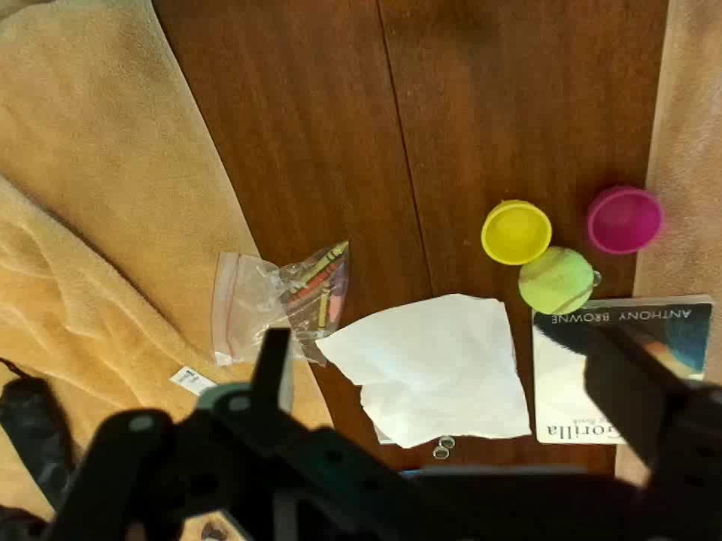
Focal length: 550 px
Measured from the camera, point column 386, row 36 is 17.8 in away.
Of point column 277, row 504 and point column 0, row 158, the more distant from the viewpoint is point column 0, row 158.
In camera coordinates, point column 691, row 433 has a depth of 3.9 in.
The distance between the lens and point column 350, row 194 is 20.6 in.
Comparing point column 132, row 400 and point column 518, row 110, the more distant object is point column 132, row 400.
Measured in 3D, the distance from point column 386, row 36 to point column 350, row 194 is 5.6 in.
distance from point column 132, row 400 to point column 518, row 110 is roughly 21.3 in
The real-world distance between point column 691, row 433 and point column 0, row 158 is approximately 24.8 in.
